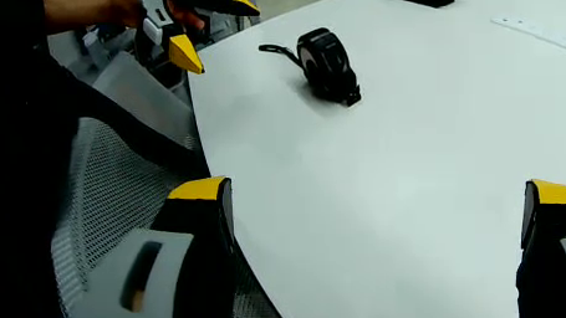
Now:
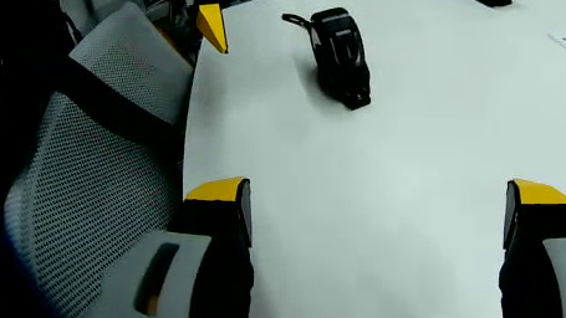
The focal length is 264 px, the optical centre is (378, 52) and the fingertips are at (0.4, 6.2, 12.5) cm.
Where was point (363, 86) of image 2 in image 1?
[353, 87]
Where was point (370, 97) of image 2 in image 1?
[360, 94]
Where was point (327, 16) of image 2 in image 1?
[313, 36]
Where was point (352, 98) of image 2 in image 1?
[346, 97]
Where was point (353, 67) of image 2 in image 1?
[342, 73]
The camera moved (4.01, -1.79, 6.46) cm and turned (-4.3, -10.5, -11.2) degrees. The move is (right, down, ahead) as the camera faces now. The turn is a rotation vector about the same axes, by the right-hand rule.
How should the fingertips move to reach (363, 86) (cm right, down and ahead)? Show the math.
Match in image 1: (353, 87)
Lens distortion: small
Without the rotation = (353, 87) rotated by (4.3, 10.5, 11.2) degrees = (397, 66)
Shift in x = 397 - 363 = 34 px
Pixels from centre = 397 - 378 = 19 px
Depth = (focal length * move right - pixels from centre * move ahead) / shift = (264 * 4.01 - 19 * 6.46) / 34 = (1058.64 - 122.74) / 34 = 935.9 / 34 = 27.5 cm
Right of the camera = (x - centre x) * depth / focal length = (363 - 378) * 27.5 / 264 = -1.6 cm
Down from the camera = (y - centre y) * depth / focal length = (86 - 52) * 27.5 / 264 = 3.5 cm
From the fingertips = (right, down, depth) - fingertips = (-1.6, 3.5, 27.5) - (0.4, 6.2, 12.5) = (-2.0, -2.7, 15.0) cm
Between the fingers? no
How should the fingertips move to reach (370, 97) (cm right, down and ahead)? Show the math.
Match in image 1: (360, 94)
Lens distortion: small
Without the rotation = (360, 94) rotated by (4.3, 10.5, 11.2) degrees = (402, 74)
Shift in x = 402 - 370 = 32 px
Pixels from centre = 402 - 378 = 24 px
Depth = (focal length * move right - pixels from centre * move ahead) / shift = (264 * 4.01 - 24 * 6.46) / 32 = (1058.64 - 155.04) / 32 = 903.6 / 32 = 28.2 cm
Right of the camera = (x - centre x) * depth / focal length = (370 - 378) * 28.2 / 264 = -0.9 cm
Down from the camera = (y - centre y) * depth / focal length = (97 - 52) * 28.2 / 264 = 4.8 cm
From the fingertips = (right, down, depth) - fingertips = (-0.9, 4.8, 28.2) - (0.4, 6.2, 12.5) = (-1.3, -1.4, 15.7) cm
Between the fingers? no
